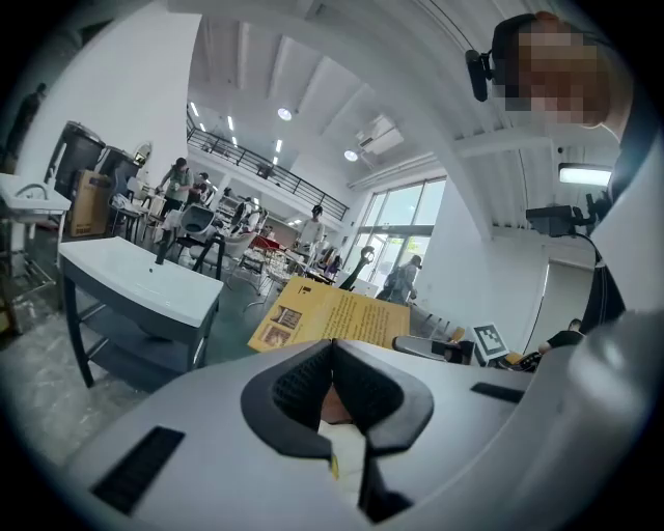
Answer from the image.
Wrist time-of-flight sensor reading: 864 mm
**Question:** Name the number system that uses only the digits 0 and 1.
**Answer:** Binary

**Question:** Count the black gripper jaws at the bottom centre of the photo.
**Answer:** There are two black gripper jaws.

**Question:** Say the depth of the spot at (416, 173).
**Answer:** Maybe 4.64m.

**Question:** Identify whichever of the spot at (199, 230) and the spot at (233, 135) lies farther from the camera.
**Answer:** The spot at (233, 135), it's more distant.

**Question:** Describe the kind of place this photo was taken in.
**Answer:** A large, busy indoor workspace

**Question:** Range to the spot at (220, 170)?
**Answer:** It's 4.97m away.

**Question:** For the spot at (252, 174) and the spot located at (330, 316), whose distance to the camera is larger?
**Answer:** I'd go with the spot at (252, 174).

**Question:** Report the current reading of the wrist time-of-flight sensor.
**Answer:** The wrist time-of-flight sensor reads 864 mm.

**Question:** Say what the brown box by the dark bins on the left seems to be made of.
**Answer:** It seems to be made of cardboard.

